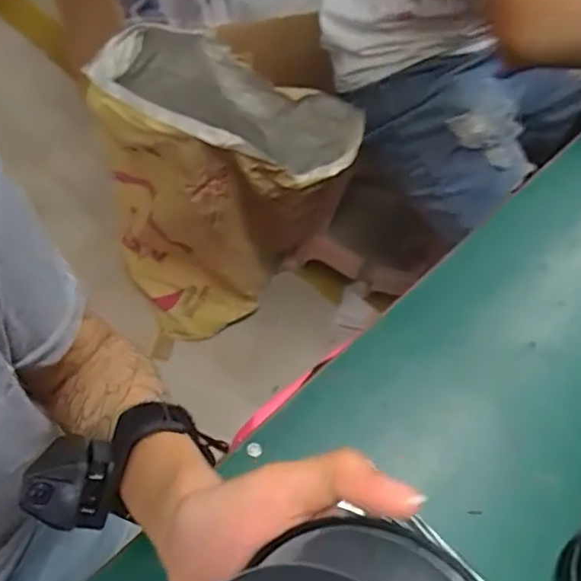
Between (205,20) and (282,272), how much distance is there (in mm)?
567

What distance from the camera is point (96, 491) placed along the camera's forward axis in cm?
29.2

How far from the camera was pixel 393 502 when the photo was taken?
0.188 meters

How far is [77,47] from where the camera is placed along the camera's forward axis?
58.02 inches

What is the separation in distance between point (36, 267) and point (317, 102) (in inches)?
26.17

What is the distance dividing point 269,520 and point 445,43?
784 millimetres

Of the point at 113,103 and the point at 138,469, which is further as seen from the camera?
the point at 113,103

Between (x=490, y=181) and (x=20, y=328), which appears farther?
(x=490, y=181)

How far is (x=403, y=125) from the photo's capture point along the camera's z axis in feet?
2.821

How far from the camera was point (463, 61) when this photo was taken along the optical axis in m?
0.844

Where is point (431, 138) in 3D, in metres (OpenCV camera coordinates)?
(0.199, -0.214, 0.849)

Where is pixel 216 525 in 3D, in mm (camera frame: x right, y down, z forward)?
(-27, 86, 208)

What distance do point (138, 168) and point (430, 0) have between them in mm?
579

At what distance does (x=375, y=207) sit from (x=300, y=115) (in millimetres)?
671

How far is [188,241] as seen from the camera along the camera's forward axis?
108.5cm

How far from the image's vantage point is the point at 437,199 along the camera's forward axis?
34.25 inches

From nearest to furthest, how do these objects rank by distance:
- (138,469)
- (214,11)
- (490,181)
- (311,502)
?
1. (311,502)
2. (138,469)
3. (490,181)
4. (214,11)

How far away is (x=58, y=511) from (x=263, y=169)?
2.126 feet

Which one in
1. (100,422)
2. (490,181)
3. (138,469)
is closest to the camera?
(138,469)

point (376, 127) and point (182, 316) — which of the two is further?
point (182, 316)

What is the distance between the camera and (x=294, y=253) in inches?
53.15

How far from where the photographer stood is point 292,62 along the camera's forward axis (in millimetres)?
1179

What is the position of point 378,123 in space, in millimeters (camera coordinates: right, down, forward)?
(130, -248, 891)
